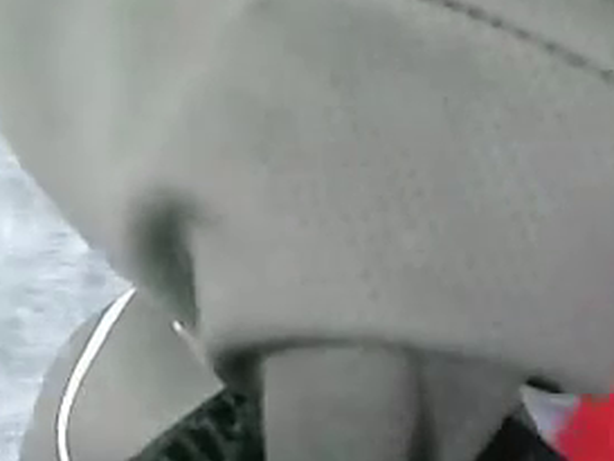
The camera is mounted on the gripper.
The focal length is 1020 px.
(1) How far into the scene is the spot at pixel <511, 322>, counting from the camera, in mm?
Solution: 96 mm
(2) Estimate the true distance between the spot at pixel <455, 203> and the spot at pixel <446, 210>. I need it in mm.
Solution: 1 mm
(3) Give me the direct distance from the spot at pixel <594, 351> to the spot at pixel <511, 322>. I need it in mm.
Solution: 10 mm
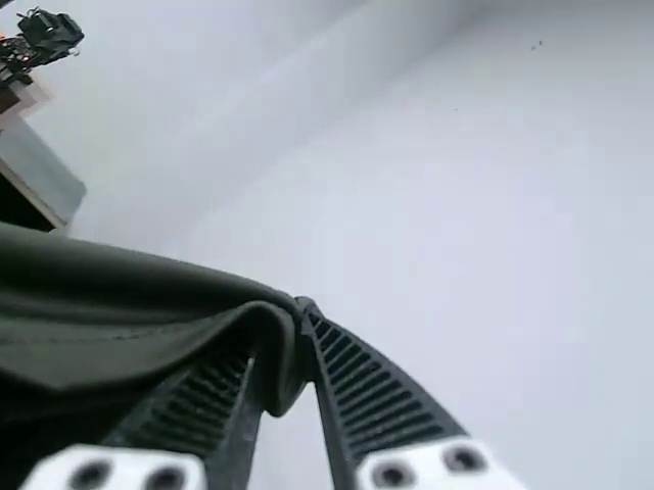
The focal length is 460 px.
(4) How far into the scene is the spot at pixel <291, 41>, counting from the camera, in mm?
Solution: 1165 mm
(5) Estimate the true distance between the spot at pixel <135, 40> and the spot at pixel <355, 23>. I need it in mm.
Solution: 541 mm
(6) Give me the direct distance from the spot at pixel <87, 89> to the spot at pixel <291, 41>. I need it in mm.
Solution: 549 mm
